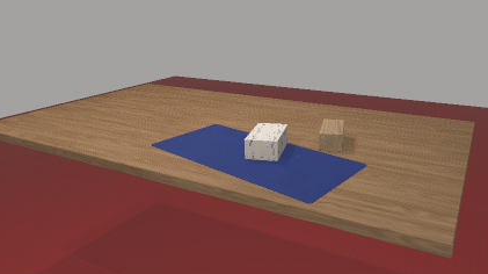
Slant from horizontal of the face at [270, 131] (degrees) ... 0
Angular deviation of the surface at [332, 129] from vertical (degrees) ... 88
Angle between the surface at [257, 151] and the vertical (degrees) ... 0
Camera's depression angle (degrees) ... 19
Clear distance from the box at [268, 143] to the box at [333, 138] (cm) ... 9.6
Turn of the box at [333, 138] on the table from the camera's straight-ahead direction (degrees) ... 17
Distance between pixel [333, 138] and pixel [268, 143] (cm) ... 18.5
